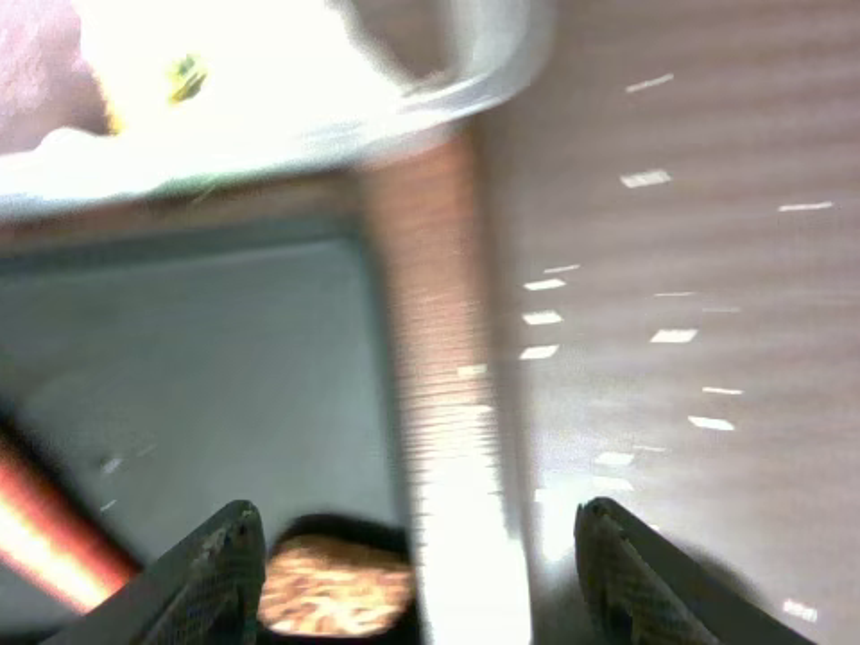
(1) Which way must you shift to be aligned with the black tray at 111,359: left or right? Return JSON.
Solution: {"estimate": "left"}
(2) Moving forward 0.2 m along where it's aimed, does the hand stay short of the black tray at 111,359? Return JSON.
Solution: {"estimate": false}
